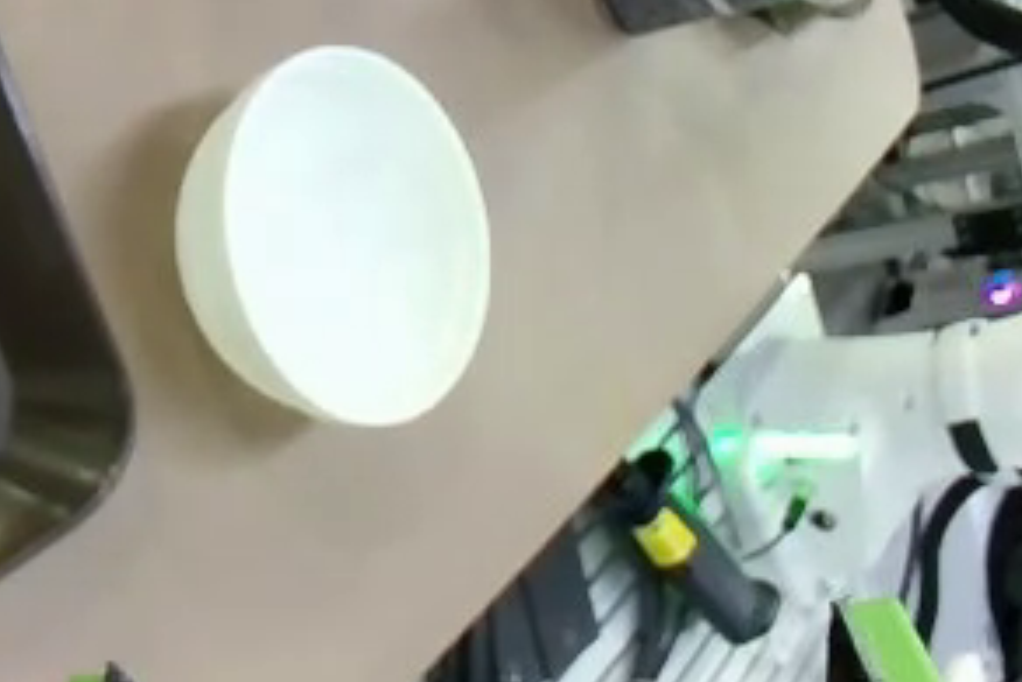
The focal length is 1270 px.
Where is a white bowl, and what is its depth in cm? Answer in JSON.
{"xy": [330, 208], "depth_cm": 37.2}
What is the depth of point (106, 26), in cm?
36.8
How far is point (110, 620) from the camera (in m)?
0.330
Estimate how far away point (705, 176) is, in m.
0.655
